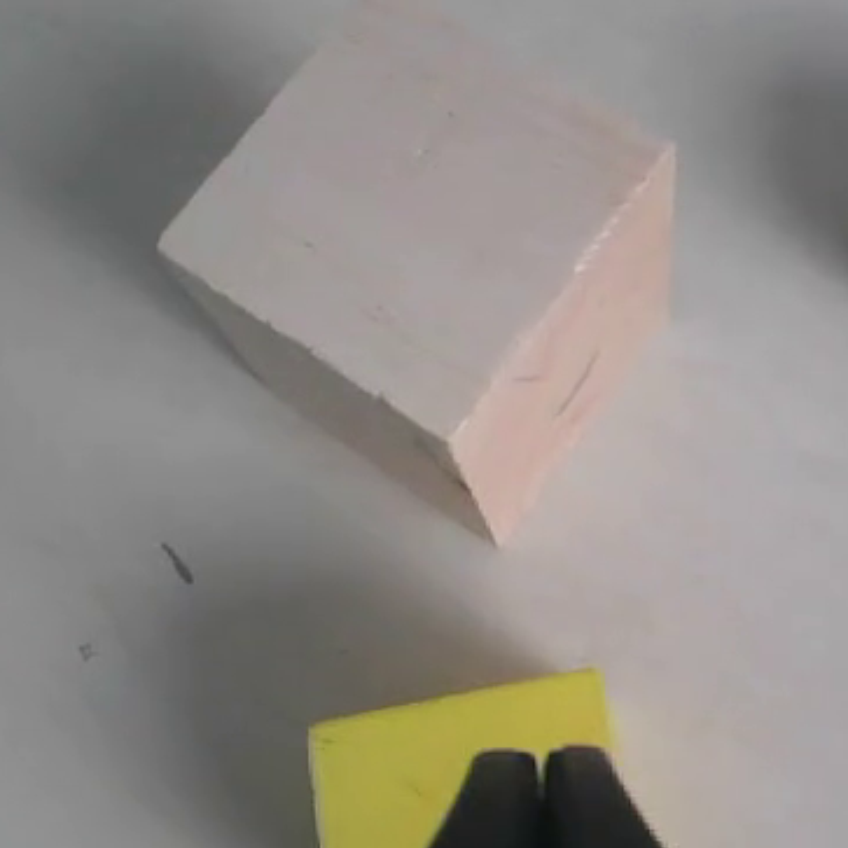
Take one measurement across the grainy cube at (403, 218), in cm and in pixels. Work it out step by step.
Real size: about 10.7 cm
Endpoints: (262, 116), (621, 377)
Apparent size = sqrt((621 - 262)^2 + (377 - 116)^2) = 444 px
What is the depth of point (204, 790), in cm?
29.0
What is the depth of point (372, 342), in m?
0.23
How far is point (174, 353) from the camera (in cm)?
32.7
